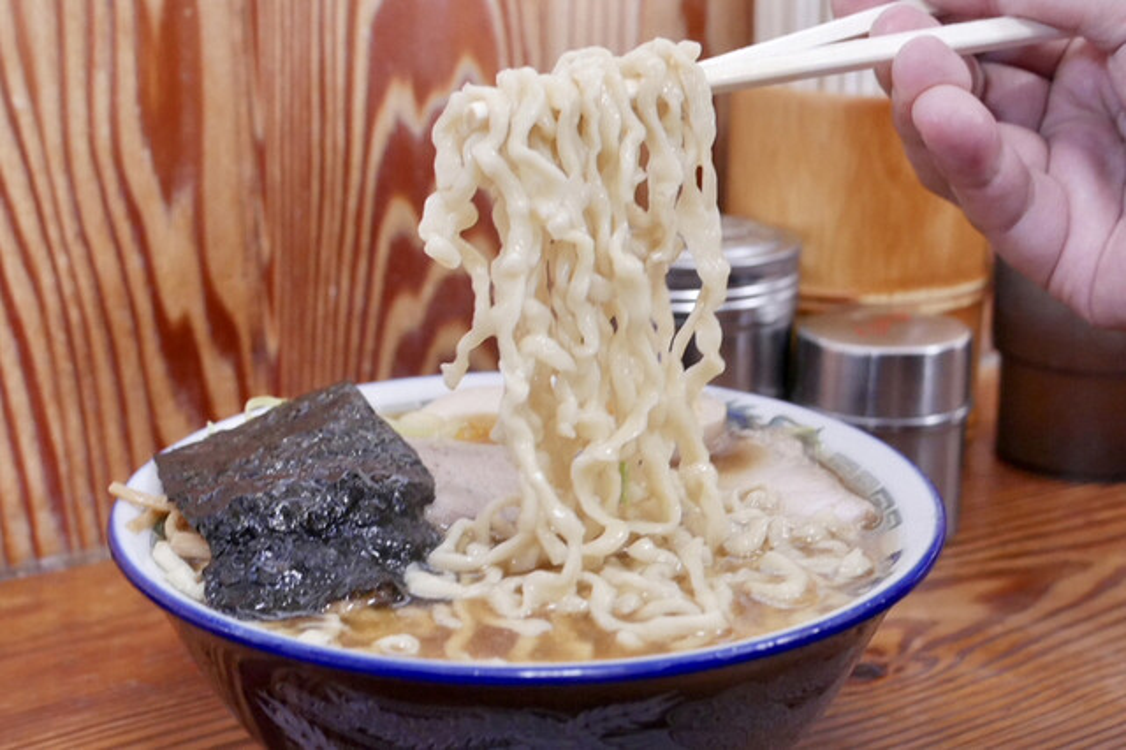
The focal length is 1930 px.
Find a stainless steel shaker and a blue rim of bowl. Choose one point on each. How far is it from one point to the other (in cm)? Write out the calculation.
Stainless steel shaker: at (894, 386), depth ≈ 70.5 cm
Blue rim of bowl: at (532, 675), depth ≈ 43.3 cm
Gap across the image ≈ 14.3 cm
Depth gap = 70.5 - 43.3 = 27.2 cm
Straight-line distance = √(gap across the image² + depth gap²) = √(14.3² + 27.2²) = 30.7 cm
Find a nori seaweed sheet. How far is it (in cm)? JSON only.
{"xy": [305, 506], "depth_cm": 50.0}
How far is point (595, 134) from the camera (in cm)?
51.0
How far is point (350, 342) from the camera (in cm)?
73.6
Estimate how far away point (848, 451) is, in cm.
56.3
